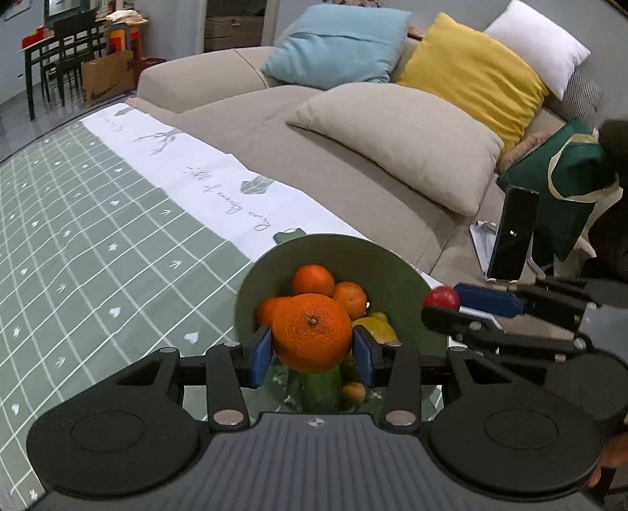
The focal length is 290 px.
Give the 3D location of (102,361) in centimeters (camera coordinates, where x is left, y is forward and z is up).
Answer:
(22.8, 23.9, -10.5)

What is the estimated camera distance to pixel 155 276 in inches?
12.61

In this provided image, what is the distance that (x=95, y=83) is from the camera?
4.695ft

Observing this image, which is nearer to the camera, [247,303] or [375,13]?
[247,303]

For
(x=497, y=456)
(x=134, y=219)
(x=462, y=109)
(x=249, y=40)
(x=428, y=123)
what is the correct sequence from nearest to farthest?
(x=497, y=456)
(x=134, y=219)
(x=428, y=123)
(x=462, y=109)
(x=249, y=40)

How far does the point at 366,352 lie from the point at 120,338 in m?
0.280

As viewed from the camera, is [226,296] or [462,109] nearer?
[226,296]

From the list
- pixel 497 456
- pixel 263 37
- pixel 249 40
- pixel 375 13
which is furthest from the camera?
pixel 249 40

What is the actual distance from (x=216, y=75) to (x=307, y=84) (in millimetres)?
299

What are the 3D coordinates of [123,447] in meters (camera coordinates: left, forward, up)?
(0.040, 0.042, -0.039)

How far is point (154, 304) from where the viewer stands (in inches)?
11.67

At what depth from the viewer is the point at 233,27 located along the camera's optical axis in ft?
7.941

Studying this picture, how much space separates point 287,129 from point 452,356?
0.610 m

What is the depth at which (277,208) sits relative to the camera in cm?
43.0

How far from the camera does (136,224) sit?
365mm

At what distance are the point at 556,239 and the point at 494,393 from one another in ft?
2.211

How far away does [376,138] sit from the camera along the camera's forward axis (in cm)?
50.7

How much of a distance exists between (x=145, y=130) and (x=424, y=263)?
658 mm

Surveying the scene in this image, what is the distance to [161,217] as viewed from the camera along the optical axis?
383 mm

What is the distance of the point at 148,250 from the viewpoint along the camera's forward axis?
342 millimetres

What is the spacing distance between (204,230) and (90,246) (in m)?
0.176

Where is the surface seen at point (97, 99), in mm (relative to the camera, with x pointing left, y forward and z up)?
(1688, 1527, 1264)
